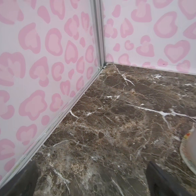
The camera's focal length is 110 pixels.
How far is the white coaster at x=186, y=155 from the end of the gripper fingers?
9.5 inches.
